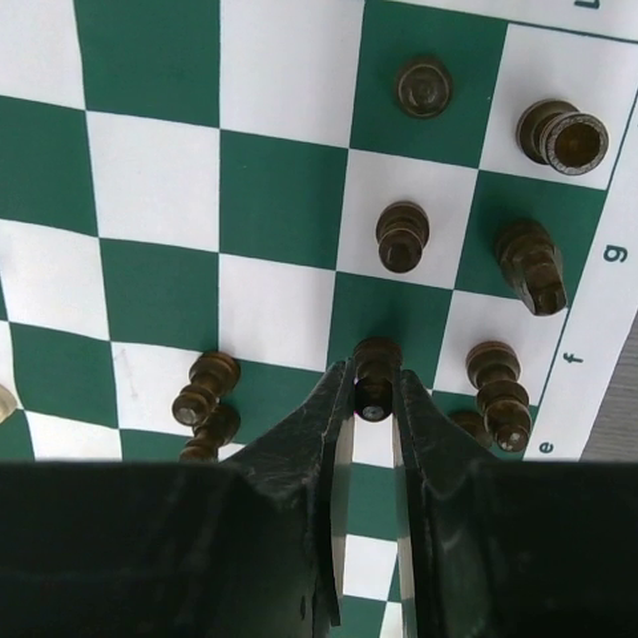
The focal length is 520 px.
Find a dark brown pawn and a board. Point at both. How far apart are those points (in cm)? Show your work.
Dark brown pawn: at (215, 372), depth ≈ 17.0 cm
Board: at (181, 169), depth ≈ 15.1 cm
Difference across the image ≈ 6.1 cm
Depth difference = 17.0 - 15.1 = 1.9 cm
Total distance = sqrt(difference across the image^2 + depth difference^2) = sqrt(6.1^2 + 1.9^2) = 6.4 cm
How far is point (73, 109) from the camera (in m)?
0.146
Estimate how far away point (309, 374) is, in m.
0.178
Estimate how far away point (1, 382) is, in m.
0.187
